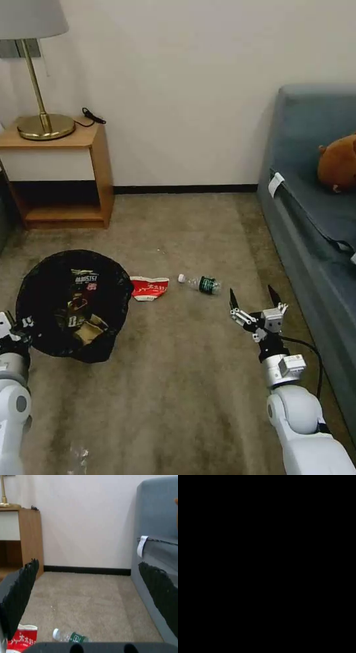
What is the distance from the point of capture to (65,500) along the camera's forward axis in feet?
3.483

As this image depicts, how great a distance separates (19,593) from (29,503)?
1.202m

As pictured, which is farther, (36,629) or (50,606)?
(50,606)

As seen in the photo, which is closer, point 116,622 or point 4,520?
point 116,622

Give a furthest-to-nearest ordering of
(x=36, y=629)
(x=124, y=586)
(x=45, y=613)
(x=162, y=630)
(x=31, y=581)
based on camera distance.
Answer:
(x=124, y=586), (x=45, y=613), (x=162, y=630), (x=36, y=629), (x=31, y=581)

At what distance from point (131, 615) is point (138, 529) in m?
0.490

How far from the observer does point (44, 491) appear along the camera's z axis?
1.055 meters

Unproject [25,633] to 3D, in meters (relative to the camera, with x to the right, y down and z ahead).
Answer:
(-0.250, 0.206, 0.454)

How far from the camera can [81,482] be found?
1026 mm

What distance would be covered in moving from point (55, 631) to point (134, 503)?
3.110ft

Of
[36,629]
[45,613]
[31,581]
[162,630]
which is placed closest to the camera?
[31,581]

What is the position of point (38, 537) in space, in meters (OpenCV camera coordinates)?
(-0.451, -0.177, 1.041)

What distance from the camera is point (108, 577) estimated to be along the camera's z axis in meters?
1.114

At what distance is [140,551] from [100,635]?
41.9 centimetres

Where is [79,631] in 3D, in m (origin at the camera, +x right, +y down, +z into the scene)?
(-0.044, 0.237, 0.566)

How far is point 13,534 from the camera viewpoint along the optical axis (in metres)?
0.798

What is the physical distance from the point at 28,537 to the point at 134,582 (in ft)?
2.818

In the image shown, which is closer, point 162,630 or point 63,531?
point 162,630

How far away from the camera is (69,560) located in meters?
1.160

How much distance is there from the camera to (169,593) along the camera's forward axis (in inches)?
3.55

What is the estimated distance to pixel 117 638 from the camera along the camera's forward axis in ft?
1.777

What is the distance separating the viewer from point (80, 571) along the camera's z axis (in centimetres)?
116.6

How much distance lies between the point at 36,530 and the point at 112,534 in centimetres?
66.7
